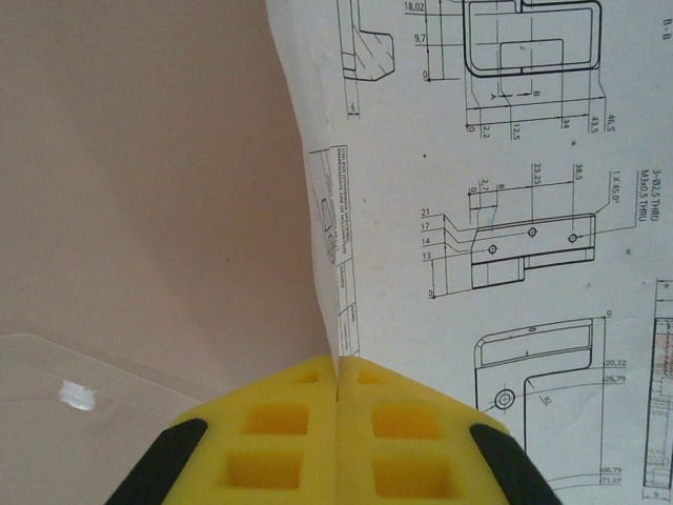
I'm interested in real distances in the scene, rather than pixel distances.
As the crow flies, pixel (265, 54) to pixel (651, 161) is one hundred thirty-three millimetres.
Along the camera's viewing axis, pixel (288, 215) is one hundred twenty-nine millimetres out.
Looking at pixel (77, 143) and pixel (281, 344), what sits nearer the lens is pixel (77, 143).
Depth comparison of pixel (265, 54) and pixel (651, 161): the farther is pixel (651, 161).
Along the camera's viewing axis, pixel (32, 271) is one hundred twenty-one millimetres out.
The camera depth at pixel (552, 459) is one hundred fifty-nine millimetres.
